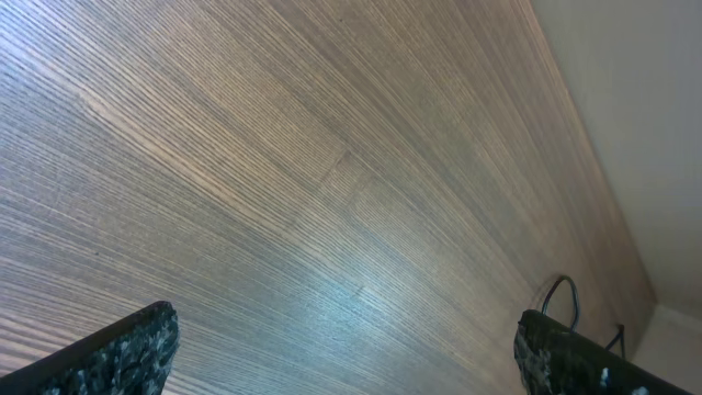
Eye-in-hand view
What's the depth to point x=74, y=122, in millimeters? 209 mm
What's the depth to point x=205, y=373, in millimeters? 280 mm
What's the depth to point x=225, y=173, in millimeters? 261 mm
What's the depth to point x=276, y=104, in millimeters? 272 mm
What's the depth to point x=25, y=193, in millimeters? 203 mm
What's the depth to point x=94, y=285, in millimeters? 229 mm
